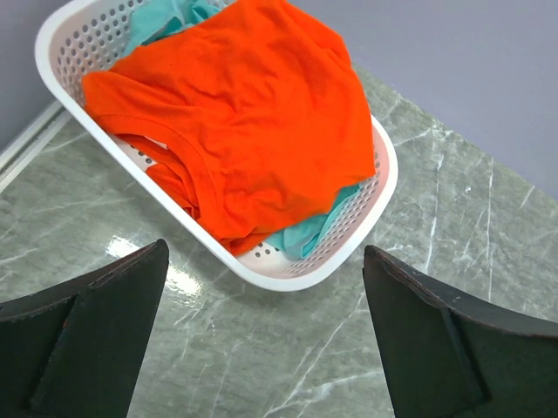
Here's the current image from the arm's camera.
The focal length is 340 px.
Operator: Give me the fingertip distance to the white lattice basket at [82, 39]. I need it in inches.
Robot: Approx. 12.9 in.
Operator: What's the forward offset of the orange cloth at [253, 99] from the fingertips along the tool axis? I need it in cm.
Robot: Approx. 24.7 cm.
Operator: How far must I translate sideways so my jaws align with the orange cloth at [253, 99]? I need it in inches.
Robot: Left: 0.9 in.
